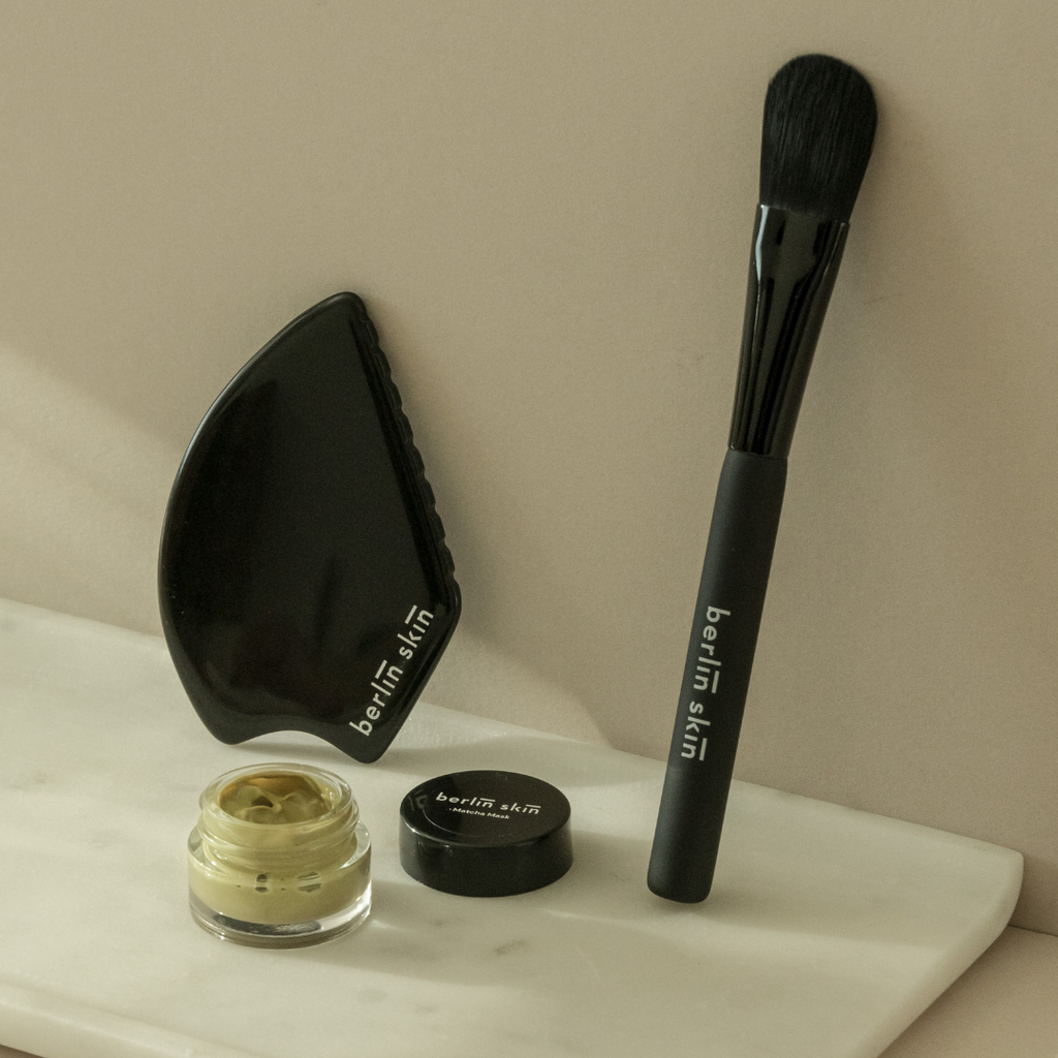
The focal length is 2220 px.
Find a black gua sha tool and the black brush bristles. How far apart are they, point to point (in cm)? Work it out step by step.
Black gua sha tool: pixel (308, 545), depth ≈ 52.6 cm
Black brush bristles: pixel (816, 137), depth ≈ 44.6 cm
Difference across the image ≈ 13.7 cm
Depth difference = 52.6 − 44.6 = 8.0 cm
Straight-line distance = √(difference across the image² + depth difference²) = √(13.7² + 8.0²) = 15.9 cm
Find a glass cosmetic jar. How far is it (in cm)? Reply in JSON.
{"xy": [278, 857], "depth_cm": 45.3}
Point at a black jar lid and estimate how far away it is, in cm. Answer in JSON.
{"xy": [485, 833], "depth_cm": 48.0}
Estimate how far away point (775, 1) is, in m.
0.462
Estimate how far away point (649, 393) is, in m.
0.499
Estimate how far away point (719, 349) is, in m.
0.487
